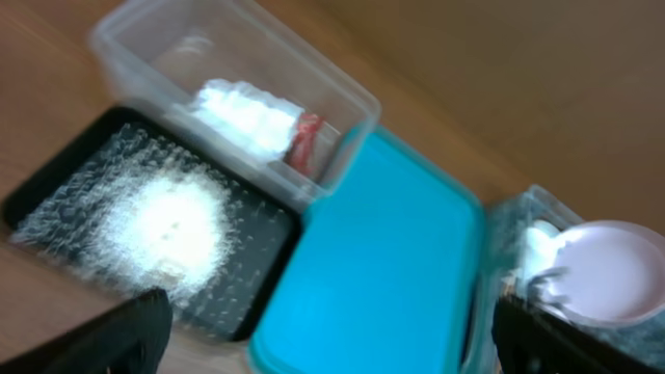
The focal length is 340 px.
fingertips to the black tray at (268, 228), forward component along the tool axis only? (Unit: cm) Leave out the unit.
=> 31.4
Does the black tray lie on the left-hand or right-hand side of the gripper?
=> left
